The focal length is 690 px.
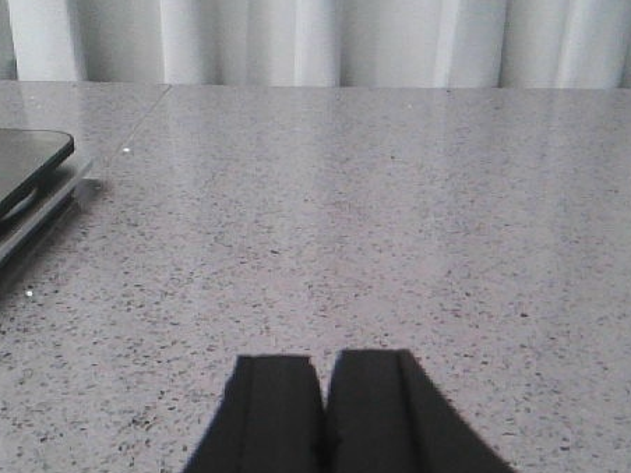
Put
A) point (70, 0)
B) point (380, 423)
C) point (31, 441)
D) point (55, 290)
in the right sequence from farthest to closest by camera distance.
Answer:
point (70, 0), point (55, 290), point (31, 441), point (380, 423)

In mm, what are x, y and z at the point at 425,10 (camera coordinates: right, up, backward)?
(108, 223, -676)

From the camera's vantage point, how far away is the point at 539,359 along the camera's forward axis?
280 millimetres

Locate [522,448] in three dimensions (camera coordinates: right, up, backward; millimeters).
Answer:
(69, -71, -235)

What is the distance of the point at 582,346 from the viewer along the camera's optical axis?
28.9 cm

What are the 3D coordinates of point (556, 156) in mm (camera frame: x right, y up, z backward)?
(174, 58, -500)

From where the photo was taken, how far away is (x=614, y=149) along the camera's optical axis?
1.690 ft

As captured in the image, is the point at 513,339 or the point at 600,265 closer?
the point at 513,339

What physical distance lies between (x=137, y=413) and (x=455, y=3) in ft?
1.756

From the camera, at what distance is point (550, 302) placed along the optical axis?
1.047 ft

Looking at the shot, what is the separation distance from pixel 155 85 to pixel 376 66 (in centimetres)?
22.4

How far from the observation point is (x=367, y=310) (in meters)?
0.311

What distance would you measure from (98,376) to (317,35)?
18.80 inches

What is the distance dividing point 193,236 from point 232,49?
14.72 inches

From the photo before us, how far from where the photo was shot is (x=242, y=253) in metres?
0.359

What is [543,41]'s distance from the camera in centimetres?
69.1

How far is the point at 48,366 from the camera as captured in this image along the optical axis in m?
0.270

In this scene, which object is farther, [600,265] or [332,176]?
[332,176]

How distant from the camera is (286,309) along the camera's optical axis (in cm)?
31.1

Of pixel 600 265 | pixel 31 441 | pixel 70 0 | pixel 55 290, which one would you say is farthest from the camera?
pixel 70 0

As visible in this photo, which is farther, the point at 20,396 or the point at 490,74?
the point at 490,74

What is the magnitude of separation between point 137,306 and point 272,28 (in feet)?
1.473

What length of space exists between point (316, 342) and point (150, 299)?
8.3cm
